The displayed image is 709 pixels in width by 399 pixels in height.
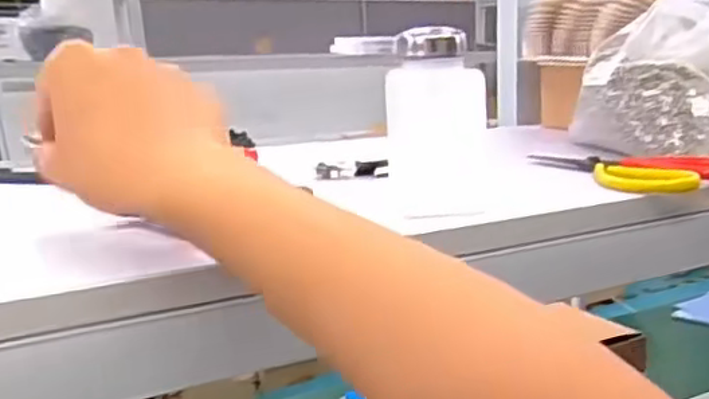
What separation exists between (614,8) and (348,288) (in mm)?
569

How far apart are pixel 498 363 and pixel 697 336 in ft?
4.70

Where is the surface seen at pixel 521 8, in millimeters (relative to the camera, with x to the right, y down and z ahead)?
(192, -210, 873)

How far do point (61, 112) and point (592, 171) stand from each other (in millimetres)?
354

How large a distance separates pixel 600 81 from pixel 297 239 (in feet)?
1.31

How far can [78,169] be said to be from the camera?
1.306ft

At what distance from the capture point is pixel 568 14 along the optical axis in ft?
2.62

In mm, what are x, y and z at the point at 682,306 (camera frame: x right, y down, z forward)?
(704, 226, 1537)

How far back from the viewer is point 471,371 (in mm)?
262

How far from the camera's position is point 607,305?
2.01 m

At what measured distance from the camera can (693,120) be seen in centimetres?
58.6

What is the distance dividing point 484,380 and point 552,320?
0.105 feet

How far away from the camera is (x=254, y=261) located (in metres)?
0.33

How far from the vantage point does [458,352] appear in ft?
0.88

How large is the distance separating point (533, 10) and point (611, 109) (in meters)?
0.26

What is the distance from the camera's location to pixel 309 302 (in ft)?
1.03

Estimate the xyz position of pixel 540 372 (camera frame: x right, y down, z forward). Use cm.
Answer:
(6.2, 5.8, 24.5)

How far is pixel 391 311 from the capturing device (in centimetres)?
28.9
